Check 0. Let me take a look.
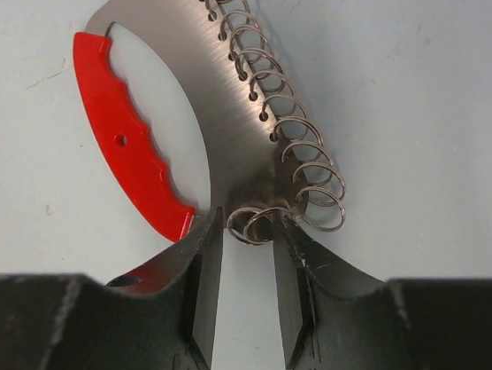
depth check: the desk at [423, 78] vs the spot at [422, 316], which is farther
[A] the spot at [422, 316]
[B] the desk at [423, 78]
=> B
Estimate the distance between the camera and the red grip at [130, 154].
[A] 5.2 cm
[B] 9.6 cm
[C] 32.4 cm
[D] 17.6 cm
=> D
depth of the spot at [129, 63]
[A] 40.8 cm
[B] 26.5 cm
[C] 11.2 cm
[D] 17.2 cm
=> D
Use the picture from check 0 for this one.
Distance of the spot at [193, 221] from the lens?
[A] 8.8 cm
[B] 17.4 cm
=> B
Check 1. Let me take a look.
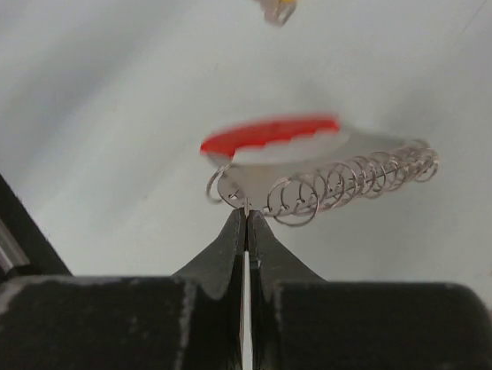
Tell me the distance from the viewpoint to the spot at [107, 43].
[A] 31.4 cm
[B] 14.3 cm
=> A
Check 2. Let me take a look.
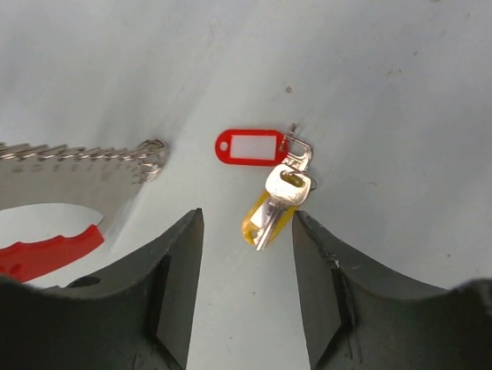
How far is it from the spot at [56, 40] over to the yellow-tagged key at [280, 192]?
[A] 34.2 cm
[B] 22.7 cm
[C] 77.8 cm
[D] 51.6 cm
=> B
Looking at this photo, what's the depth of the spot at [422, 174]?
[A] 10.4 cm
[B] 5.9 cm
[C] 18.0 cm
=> C
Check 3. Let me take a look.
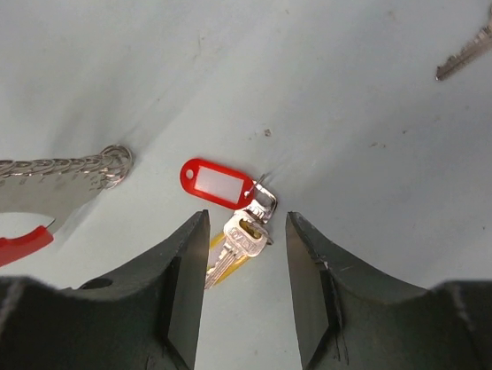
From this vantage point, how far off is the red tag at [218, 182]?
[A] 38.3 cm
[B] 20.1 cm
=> B
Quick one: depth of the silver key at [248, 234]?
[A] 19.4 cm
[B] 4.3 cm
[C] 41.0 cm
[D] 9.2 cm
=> A
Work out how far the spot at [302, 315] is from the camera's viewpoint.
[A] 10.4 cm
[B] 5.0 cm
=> A
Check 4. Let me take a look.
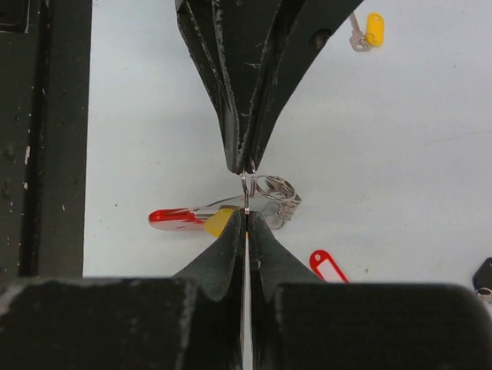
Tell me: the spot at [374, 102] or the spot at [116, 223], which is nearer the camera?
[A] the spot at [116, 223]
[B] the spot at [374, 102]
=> A
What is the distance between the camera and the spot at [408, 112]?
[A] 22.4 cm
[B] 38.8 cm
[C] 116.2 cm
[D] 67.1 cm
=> B
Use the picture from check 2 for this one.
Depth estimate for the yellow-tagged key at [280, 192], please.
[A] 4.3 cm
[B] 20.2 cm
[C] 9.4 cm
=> B
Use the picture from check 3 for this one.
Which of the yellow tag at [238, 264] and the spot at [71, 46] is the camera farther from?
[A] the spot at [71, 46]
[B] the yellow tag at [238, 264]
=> A
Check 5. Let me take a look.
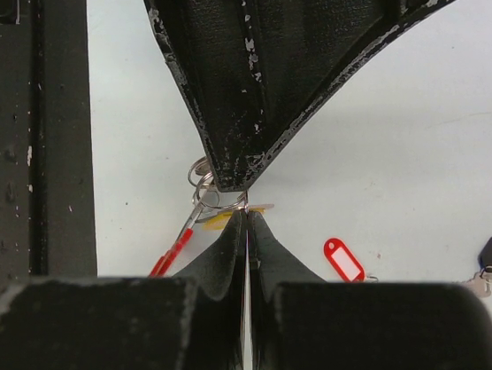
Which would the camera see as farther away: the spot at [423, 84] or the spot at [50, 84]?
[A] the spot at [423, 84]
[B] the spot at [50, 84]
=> A
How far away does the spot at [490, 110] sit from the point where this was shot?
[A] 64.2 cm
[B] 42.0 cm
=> B
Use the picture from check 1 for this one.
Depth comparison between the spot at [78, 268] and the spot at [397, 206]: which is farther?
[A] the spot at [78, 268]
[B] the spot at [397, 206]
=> A
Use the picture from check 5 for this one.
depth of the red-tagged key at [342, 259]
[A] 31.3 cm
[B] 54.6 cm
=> A
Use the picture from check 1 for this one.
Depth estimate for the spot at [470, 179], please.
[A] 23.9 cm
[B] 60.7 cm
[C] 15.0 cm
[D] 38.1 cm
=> A
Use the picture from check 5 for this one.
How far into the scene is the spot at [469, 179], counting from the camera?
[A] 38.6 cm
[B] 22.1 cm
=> A
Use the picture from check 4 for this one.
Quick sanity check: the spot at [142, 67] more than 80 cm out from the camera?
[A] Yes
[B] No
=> B
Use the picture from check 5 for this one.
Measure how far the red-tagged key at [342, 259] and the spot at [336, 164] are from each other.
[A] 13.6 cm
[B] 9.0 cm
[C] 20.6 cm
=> B
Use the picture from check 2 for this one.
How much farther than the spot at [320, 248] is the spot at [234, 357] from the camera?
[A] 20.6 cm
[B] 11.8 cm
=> B
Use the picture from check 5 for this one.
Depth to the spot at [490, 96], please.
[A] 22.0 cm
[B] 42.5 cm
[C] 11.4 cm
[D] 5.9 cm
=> B
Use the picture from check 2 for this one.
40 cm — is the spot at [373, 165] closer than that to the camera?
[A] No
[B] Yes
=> B
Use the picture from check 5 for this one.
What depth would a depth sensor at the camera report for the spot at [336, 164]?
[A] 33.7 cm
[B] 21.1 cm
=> A
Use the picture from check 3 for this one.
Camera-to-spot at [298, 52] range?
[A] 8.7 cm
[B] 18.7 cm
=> B
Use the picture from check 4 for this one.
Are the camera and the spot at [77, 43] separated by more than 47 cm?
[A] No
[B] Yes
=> A
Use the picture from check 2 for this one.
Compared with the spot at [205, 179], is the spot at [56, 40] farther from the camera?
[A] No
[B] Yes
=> B
